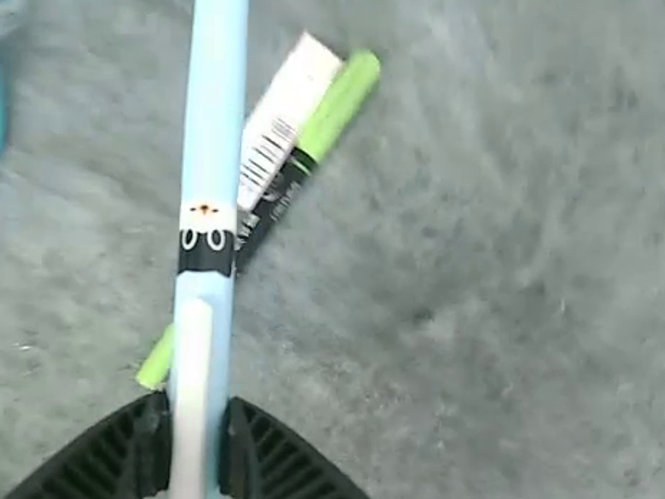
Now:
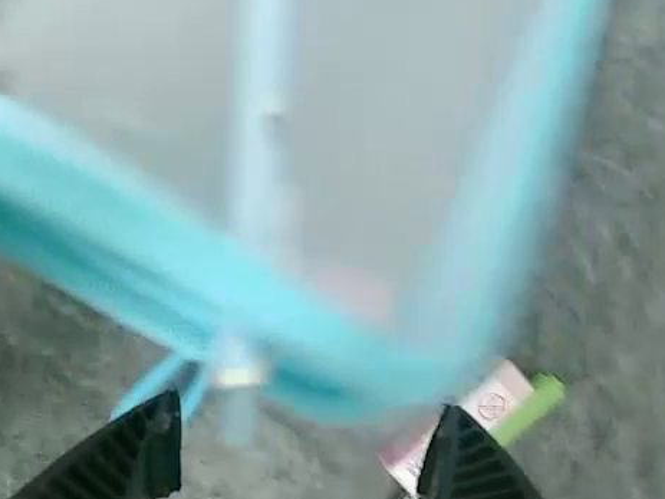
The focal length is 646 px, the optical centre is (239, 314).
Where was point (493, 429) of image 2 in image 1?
[309, 118]
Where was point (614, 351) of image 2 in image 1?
[420, 14]
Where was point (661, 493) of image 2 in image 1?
[513, 160]
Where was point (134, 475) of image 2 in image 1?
on the gripper
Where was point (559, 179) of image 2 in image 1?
out of view
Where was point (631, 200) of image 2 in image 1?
out of view
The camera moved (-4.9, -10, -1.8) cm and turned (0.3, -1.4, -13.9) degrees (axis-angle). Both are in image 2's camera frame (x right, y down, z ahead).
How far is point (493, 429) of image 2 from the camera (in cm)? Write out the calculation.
Same point in image 1: (309, 118)
Lens distortion: small
With the camera's turn undone = (309, 118) rotated by (-0.3, 1.4, 13.9) degrees = (370, 145)
Parallax in y = 145 - 429 = -284 px
Pixels from centre = 145 - 314 = -169 px
Depth = (focal length × move down - pixels from centre × move ahead) / parallax = (646 × (-10) - (-169) × (-1.8)) / (-284) = (-6460 - 304.2) / (-284) = -6764.2 / (-284) = 23.8 cm
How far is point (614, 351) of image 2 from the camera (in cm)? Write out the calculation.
Same point in image 1: (420, 14)
Lens distortion: small
With the camera's turn undone = (420, 14) rotated by (-0.3, 1.4, 13.9) degrees = (504, 70)
Parallax in y = 70 - 351 = -281 px
Pixels from centre = 70 - 314 = -244 px
Depth = (focal length × move down - pixels from centre × move ahead) / parallax = (646 × (-10) - (-244) × (-1.8)) / (-281) = (-6460 - 439.2) / (-281) = -6899.2 / (-281) = 24.6 cm
